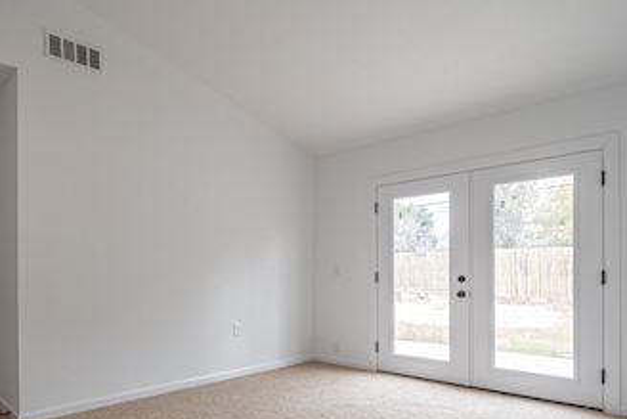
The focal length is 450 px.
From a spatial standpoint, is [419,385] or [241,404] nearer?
[241,404]

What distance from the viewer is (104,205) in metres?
3.36

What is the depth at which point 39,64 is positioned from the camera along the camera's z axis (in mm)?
3110

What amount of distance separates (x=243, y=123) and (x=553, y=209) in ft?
9.31

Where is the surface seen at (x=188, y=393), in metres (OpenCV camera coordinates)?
(-1.12, 1.63, 3.64)

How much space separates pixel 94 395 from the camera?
10.1 ft

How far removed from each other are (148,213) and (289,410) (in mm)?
1998

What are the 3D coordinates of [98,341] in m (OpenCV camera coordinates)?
(-1.71, 1.04, 3.17)

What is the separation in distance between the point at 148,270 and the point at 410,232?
266 centimetres

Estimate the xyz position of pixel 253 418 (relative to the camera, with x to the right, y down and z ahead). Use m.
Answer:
(-0.46, 1.54, 3.12)

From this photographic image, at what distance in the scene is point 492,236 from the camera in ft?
14.5

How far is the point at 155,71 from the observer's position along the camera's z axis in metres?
3.93

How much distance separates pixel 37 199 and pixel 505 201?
12.7 ft

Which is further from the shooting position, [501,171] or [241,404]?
[501,171]

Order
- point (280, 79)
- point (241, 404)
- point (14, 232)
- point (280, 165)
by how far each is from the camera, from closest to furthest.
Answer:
point (14, 232) → point (241, 404) → point (280, 79) → point (280, 165)

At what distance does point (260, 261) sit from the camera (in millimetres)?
4773

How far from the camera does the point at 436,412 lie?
3547 mm

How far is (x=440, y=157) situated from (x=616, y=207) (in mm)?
1398

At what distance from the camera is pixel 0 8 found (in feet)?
9.69

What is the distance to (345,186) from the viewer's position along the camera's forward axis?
536cm

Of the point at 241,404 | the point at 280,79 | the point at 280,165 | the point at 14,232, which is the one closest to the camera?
the point at 14,232

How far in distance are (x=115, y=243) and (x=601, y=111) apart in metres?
3.87
